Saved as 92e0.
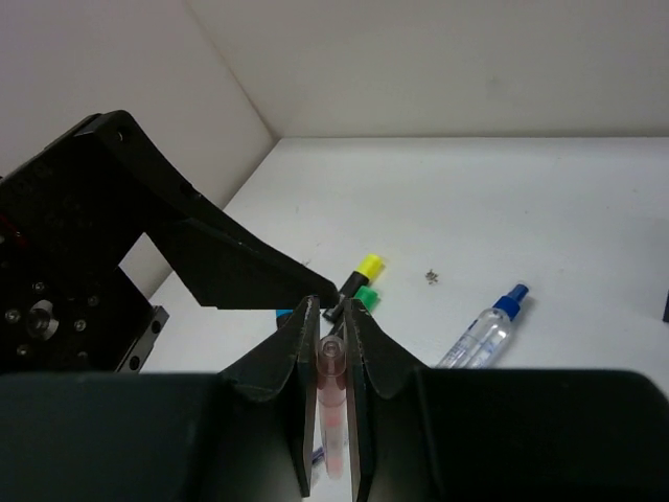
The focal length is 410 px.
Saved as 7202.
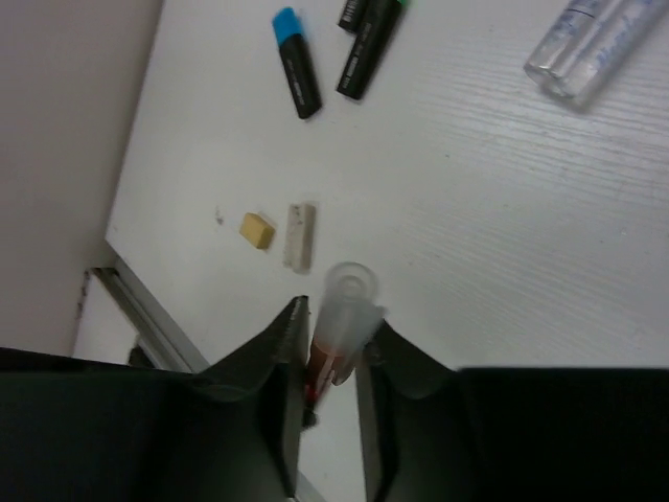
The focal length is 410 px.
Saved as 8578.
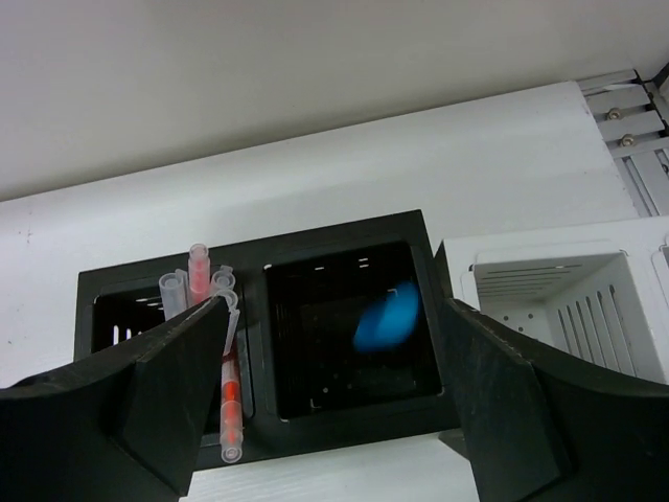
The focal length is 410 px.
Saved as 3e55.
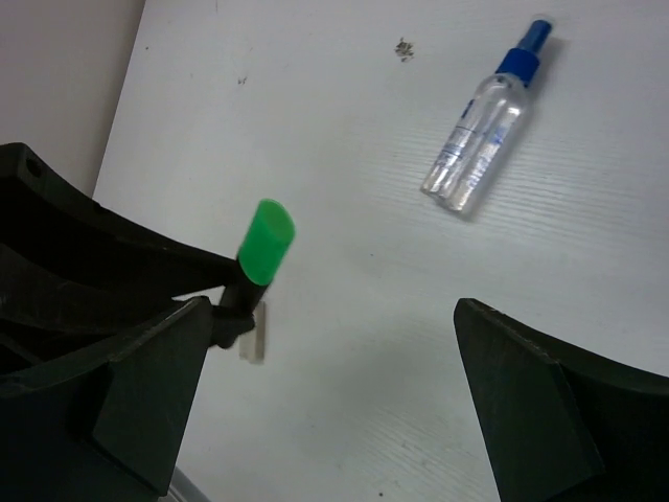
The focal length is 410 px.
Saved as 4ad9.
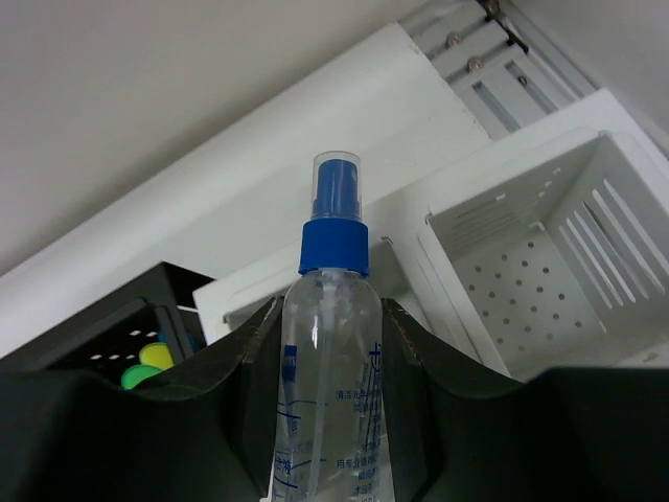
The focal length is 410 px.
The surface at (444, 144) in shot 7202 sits 0.27m from the camera.
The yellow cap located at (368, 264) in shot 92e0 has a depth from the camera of 0.54m.
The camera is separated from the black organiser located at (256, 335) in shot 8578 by 0.20m.
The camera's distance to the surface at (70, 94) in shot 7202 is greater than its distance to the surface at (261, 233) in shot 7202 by 0.19m.
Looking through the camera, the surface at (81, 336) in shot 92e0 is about 0.16m away.
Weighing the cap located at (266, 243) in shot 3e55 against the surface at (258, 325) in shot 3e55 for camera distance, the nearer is the cap located at (266, 243) in shot 3e55.
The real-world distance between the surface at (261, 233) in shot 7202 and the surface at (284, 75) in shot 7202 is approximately 0.15m.
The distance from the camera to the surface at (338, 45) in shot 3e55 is 0.38m.
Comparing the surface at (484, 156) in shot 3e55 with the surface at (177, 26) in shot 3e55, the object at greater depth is the surface at (177, 26) in shot 3e55.
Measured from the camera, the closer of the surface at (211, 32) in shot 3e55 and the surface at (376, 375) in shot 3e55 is the surface at (376, 375) in shot 3e55.
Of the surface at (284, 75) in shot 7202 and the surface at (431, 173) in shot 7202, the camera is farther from the surface at (284, 75) in shot 7202.
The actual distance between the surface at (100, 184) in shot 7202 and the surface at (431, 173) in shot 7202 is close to 0.55m.
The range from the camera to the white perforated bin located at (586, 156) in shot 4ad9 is 0.17m.
